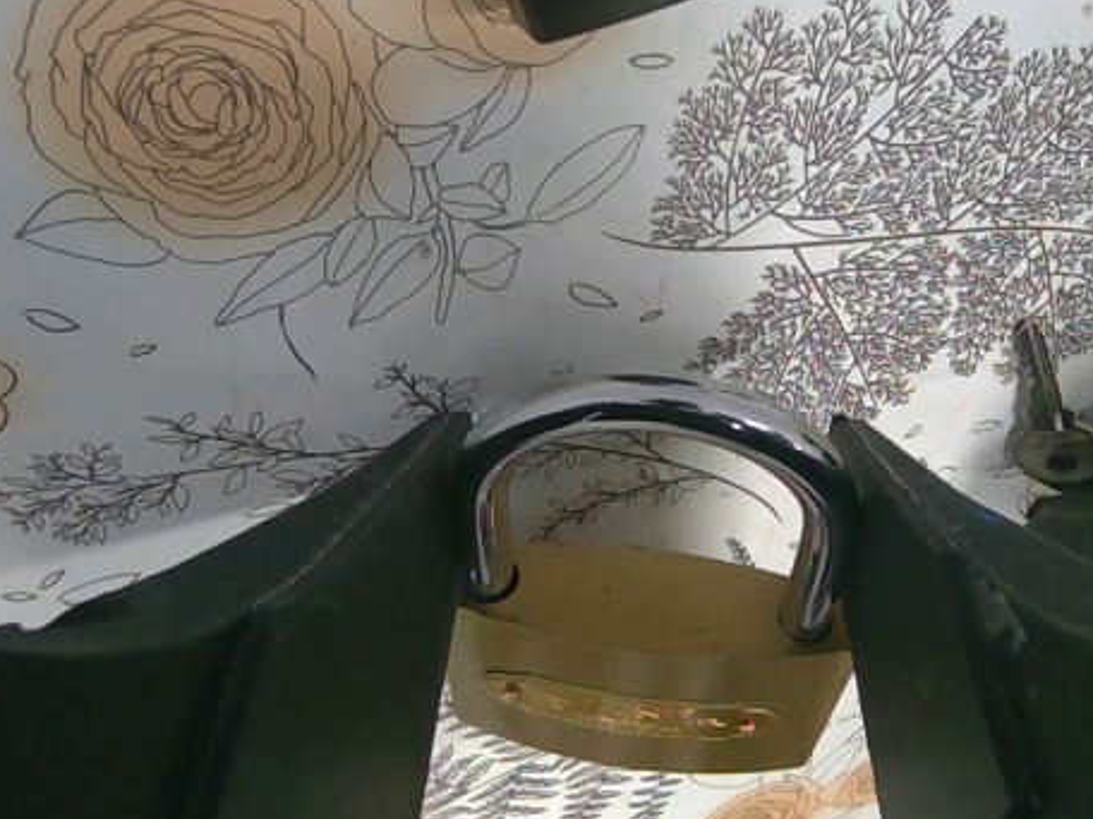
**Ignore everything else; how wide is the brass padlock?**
~5.1 centimetres

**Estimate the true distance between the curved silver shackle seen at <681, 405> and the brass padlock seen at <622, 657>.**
~4.1 centimetres

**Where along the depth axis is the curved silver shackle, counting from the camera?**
~11.0 centimetres

